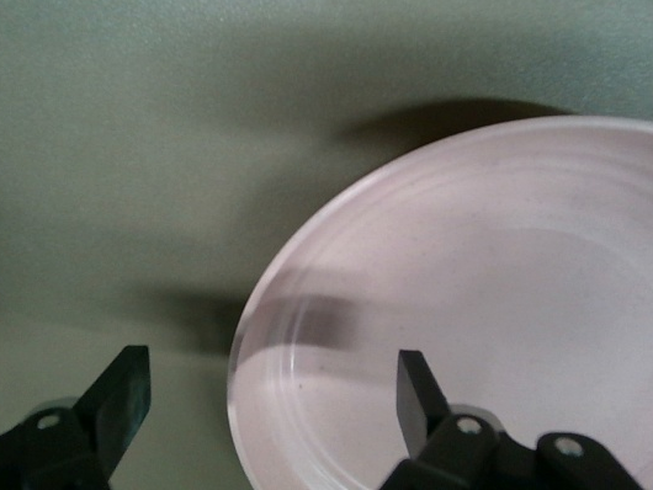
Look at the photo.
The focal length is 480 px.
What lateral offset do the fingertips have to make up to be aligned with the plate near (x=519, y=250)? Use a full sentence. Relative to the jaws, the side-to-side position of the plate near (x=519, y=250) is 3.3in to the right.
